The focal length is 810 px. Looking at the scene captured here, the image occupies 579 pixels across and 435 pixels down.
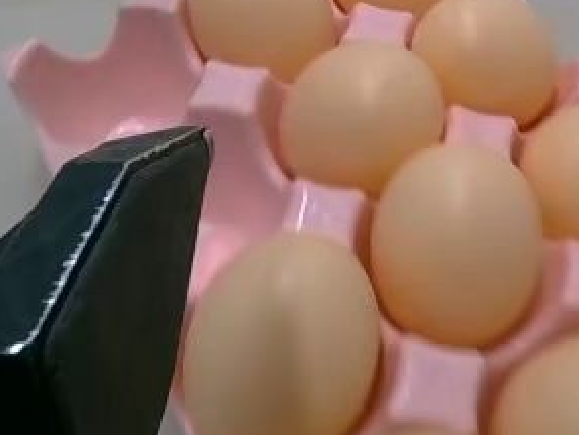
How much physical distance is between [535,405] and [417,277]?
35 mm

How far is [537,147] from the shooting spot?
18.7 cm

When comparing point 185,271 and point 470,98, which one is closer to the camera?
point 185,271

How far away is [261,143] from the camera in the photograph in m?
0.202

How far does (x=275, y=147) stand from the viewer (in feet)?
0.671

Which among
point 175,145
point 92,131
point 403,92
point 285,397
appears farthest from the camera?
point 92,131

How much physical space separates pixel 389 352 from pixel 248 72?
0.269 ft

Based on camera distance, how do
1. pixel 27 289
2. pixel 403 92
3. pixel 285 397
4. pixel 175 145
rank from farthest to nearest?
pixel 403 92, pixel 285 397, pixel 175 145, pixel 27 289

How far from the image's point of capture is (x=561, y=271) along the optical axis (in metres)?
0.176

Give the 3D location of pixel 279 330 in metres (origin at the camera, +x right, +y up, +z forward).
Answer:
(-0.001, -0.021, 0.158)

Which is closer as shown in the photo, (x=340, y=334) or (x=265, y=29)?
(x=340, y=334)

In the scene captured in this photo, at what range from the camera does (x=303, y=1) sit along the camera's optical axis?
0.219 meters

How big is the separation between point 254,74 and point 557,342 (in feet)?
0.327

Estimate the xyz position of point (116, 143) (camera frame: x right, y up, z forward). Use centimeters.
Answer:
(-1.9, 0.8, 9.1)

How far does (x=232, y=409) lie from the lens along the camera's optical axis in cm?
16.0

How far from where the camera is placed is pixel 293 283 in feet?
0.528

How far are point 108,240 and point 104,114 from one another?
170mm

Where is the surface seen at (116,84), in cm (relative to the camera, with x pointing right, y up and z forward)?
(-4.8, 3.8, 23.2)

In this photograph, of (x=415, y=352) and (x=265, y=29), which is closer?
(x=415, y=352)

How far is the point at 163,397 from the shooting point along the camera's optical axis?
0.283ft

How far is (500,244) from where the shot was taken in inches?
6.62
